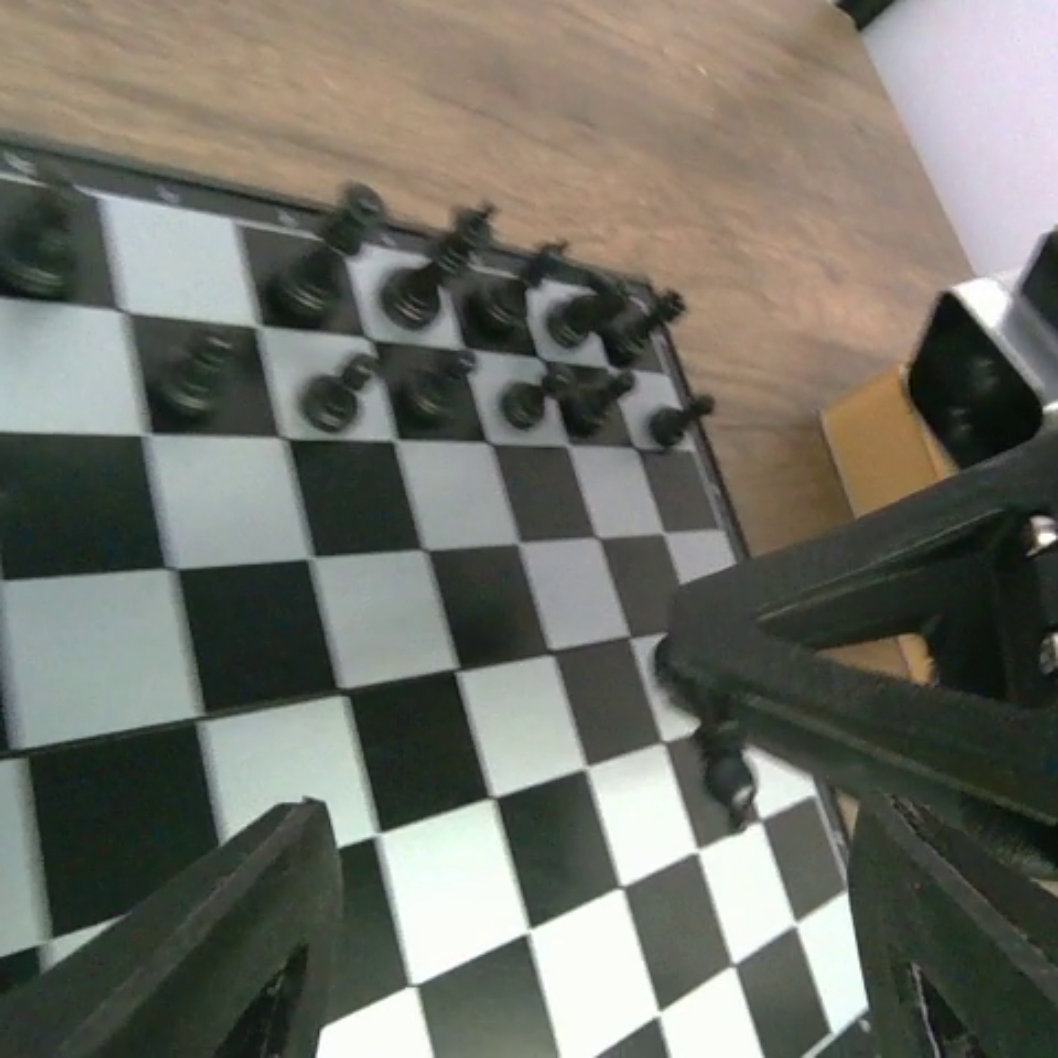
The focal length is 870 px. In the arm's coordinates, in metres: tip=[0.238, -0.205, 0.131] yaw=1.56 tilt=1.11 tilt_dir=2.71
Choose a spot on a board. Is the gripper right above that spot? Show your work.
Board: pixel (164, 627)
Going straight down, the gripper lands at: (250, 930)
Error right in the image ≈ -0.029 m
Error up in the image ≈ 0.055 m
Image right, in the arm's axes = (cos(yaw), sin(yaw)) = (cos(1.56), sin(1.56)) = (0.011, 1.000)
Image up, in the arm's axes = (-sin(yaw), cos(yaw)) = (-1.000, 0.011)
Move = error right × image right + error up × image up = -0.029 × (0.011, 1.000) + 0.055 × (-1.000, 0.011) = (-0.055, -0.028) m
Target = tip + move = (0.238, -0.205) + (-0.055, -0.028) = (0.183, -0.233) m
Distance to move = √((-0.055)² + (-0.028)²) = 0.062 m
Lined up (within 0.02 m)? 0.062 ≥ 0.02, so no
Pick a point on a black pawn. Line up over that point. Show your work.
Black pawn: pixel (329, 402)
Going straight down, the gripper lands at: (250, 930)
Error right in the image ≈ -0.006 m (measured parallel to the ground, though from here the point appears right of the landing spot)
Error up in the image ≈ 0.119 m
Image right, in the arm's axes = (cos(yaw), sin(yaw)) = (cos(1.56), sin(1.56)) = (0.011, 1.000)
Image up, in the arm's axes = (-sin(yaw), cos(yaw)) = (-1.000, 0.011)
Move = error right × image right + error up × image up = -0.006 × (0.011, 1.000) + 0.119 × (-1.000, 0.011) = (-0.119, -0.005) m
Target = tip + move = (0.238, -0.205) + (-0.119, -0.005) = (0.119, -0.210) m
Distance to move = √((-0.119)² + (-0.005)²) = 0.119 m
Lined up to begin with (within 0.02 m)? 0.119 ≥ 0.02, so no
